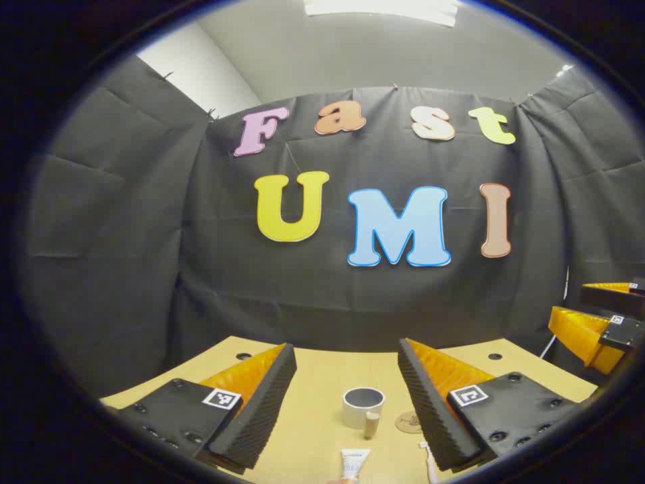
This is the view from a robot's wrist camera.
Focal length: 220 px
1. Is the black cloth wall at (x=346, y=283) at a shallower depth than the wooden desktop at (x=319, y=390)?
no
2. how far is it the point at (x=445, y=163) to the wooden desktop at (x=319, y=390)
~42.0 inches
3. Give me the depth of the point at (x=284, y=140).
~36.5 inches
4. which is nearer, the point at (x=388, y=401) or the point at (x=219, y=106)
the point at (x=388, y=401)
